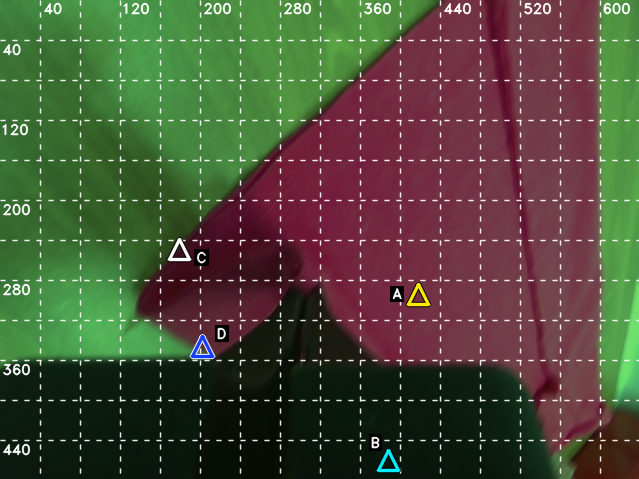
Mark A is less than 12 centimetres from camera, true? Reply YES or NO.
NO
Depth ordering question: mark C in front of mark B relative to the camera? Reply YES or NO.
NO
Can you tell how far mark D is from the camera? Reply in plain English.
From the lens, mark D is about 17 centimetres away.
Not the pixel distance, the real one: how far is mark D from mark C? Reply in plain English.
The segment joining mark D and mark C has a length of 5 centimetres.
